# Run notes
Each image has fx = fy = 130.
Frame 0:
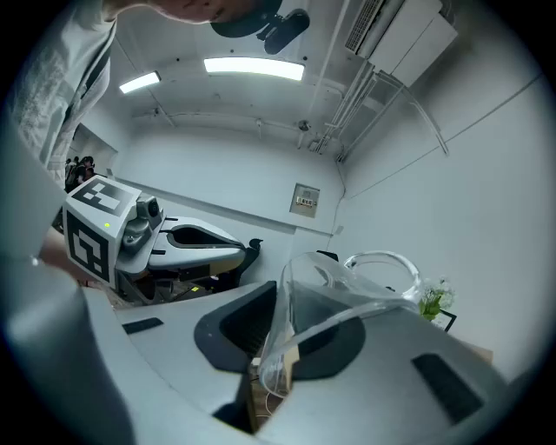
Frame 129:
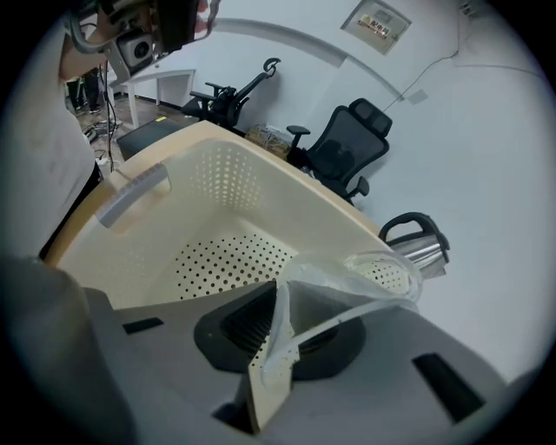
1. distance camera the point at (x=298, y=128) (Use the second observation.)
around 0.75 m
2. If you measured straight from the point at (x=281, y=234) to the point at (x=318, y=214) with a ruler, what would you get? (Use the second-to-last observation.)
around 0.69 m
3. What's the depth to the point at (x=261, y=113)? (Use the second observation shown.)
around 1.31 m
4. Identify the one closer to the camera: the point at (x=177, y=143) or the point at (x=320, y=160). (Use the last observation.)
the point at (x=177, y=143)
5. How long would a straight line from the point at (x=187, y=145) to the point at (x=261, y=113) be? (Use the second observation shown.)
around 1.48 m
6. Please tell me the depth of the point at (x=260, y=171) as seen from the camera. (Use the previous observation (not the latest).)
around 2.16 m
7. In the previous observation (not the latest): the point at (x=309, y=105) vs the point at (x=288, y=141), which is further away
the point at (x=288, y=141)
